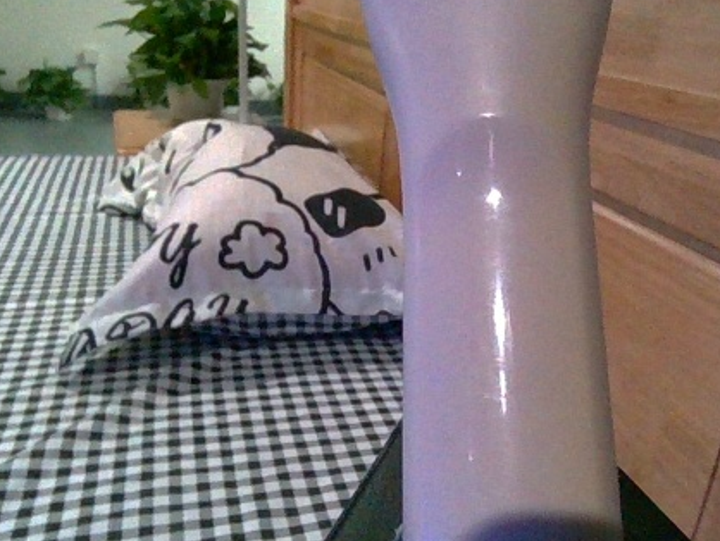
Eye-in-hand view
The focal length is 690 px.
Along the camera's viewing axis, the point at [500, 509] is 6.5 centimeters out.
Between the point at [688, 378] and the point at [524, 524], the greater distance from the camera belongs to the point at [688, 378].
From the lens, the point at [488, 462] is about 6.6 centimeters away.
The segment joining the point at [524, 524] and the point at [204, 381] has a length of 66.5 centimeters.
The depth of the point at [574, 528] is 6.4 centimeters.
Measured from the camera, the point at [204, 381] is 70.1 centimeters away.
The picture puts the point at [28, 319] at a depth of 81.5 centimeters.
